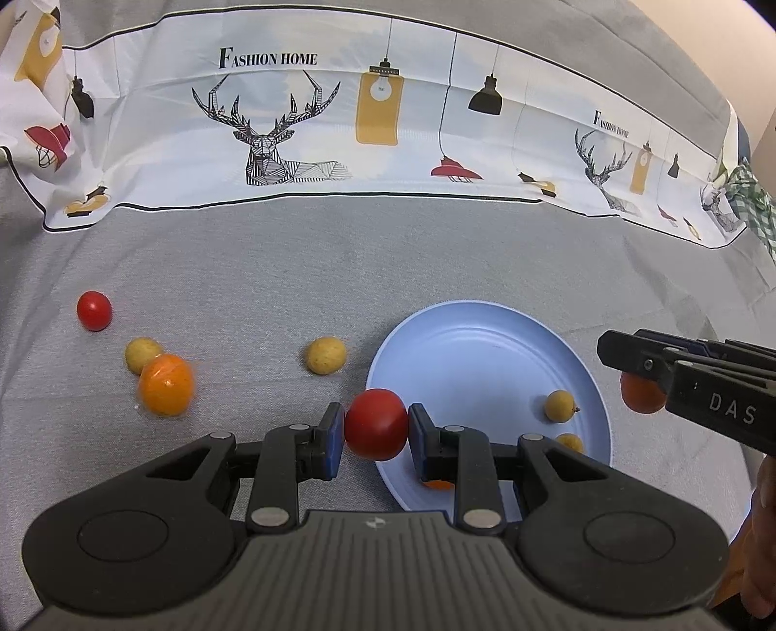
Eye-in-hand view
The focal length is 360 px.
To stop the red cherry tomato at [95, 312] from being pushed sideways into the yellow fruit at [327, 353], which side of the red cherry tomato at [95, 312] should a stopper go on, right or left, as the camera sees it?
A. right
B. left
A. right
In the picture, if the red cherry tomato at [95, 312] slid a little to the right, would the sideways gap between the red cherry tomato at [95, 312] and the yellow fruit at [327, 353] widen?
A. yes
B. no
B. no
